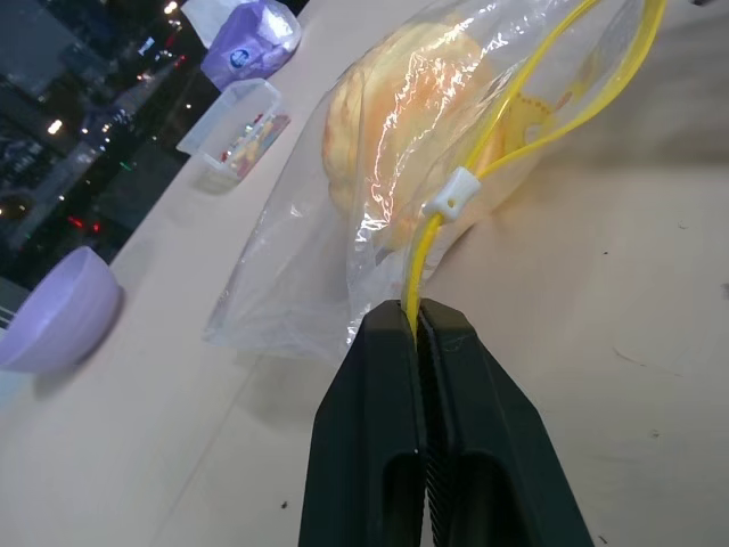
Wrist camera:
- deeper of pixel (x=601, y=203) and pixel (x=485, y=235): pixel (x=485, y=235)
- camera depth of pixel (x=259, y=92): 46 centimetres
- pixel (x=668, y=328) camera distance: 14 centimetres
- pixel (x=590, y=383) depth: 15 centimetres
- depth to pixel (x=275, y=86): 55 centimetres
